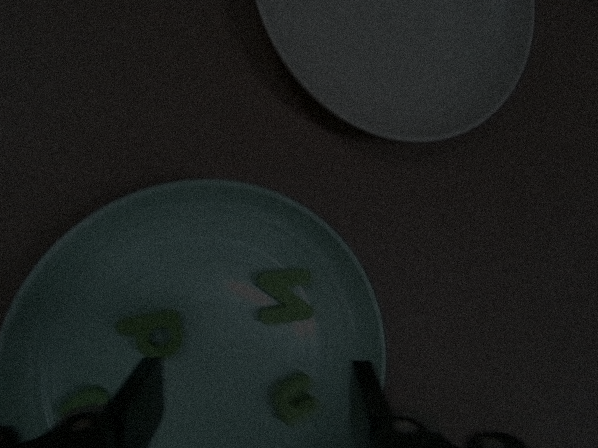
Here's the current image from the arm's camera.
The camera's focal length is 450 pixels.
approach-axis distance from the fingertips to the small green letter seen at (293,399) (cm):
9.0
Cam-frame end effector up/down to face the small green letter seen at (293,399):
down
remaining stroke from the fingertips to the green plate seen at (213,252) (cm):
8.7
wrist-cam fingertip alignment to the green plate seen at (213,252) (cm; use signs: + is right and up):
-2.9, 3.8
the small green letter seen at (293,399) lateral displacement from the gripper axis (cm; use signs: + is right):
1.5
